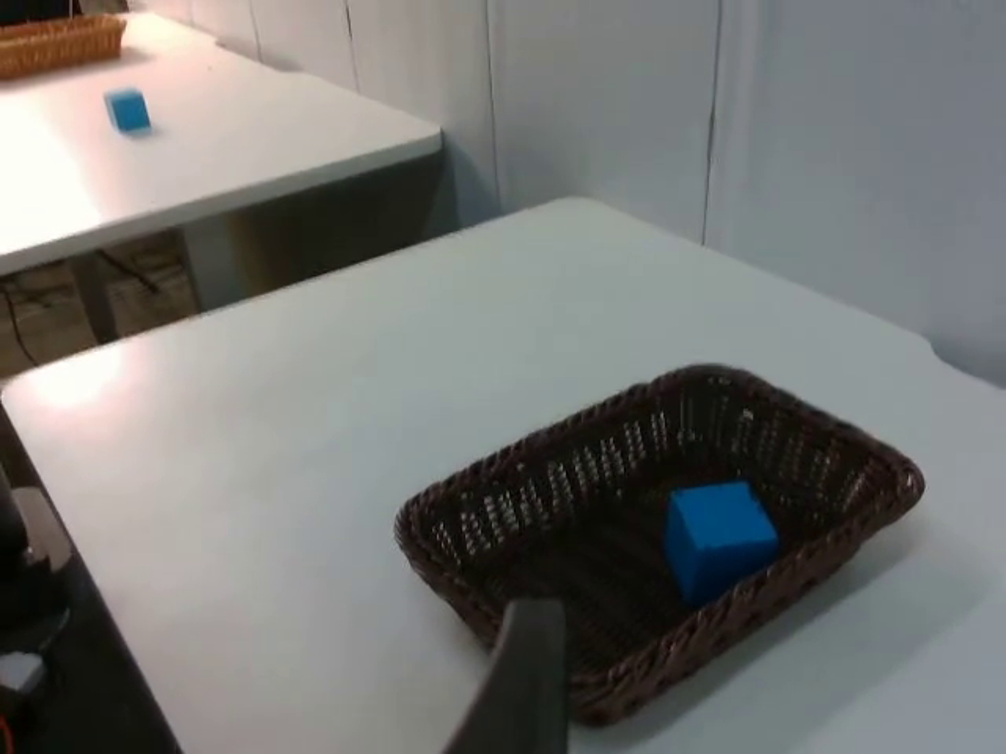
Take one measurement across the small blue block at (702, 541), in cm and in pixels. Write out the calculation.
Real size ≈ 6.8 cm
Edge pixels: (666, 557), (766, 515)
Apparent size = sqrt((766 - 666)^2 + (557 - 515)^2) = 108 px
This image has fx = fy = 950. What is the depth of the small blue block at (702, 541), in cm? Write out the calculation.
Distance = focal length * real size / apparent size = 950 * 6.8 / 108 = 59.8 cm
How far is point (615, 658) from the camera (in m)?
0.55
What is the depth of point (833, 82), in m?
0.84
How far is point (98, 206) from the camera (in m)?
1.24
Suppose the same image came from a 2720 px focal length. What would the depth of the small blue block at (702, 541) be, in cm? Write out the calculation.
Distance = focal length * real size / apparent size = 2720 * 6.8 / 108 = 171.3 cm
